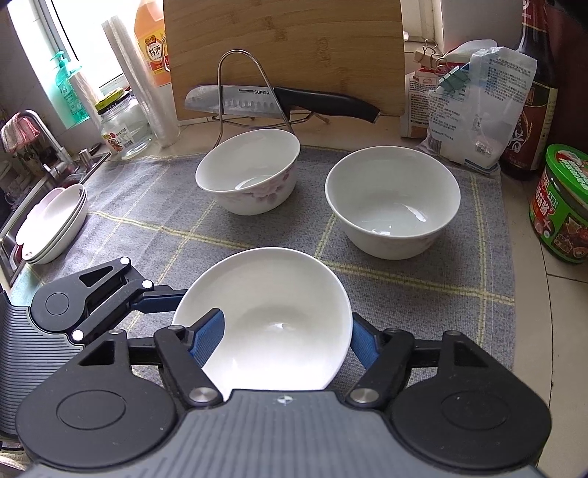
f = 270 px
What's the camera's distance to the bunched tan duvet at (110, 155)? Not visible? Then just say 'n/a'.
n/a
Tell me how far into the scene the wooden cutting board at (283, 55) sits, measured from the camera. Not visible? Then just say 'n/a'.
27.6 cm.
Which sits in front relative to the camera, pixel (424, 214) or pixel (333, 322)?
Pixel (333, 322).
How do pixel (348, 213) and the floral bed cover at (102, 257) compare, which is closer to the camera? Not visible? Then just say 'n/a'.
n/a
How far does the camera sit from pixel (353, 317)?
12.3 cm.
